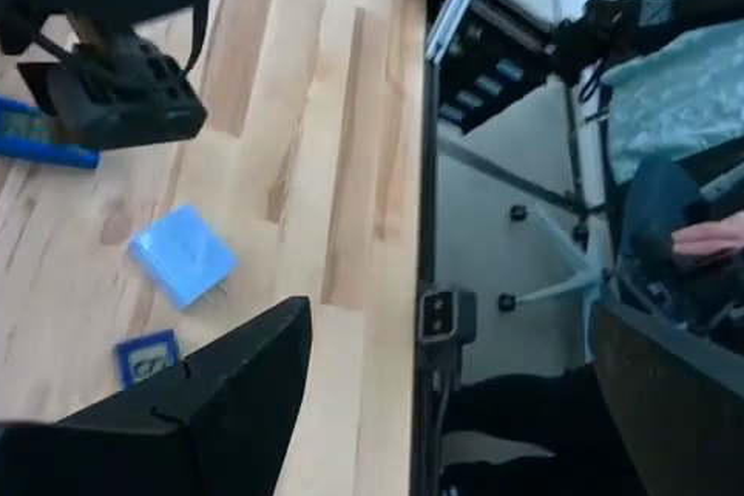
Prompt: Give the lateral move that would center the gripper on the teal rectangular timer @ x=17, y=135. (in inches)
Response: left by 9.8 inches

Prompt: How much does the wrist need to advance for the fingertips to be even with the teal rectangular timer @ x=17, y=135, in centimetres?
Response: 21.3 centimetres

